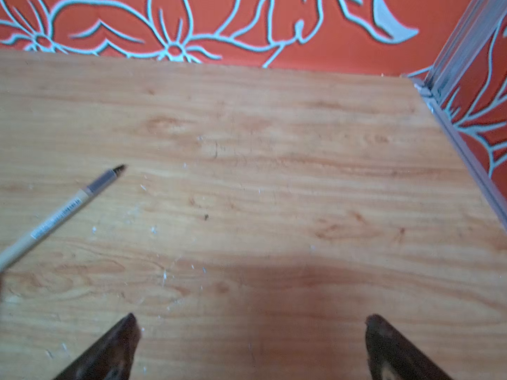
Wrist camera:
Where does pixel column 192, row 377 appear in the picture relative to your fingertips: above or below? below
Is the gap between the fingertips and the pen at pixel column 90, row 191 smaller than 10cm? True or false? false
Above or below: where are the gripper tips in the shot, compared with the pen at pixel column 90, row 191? below
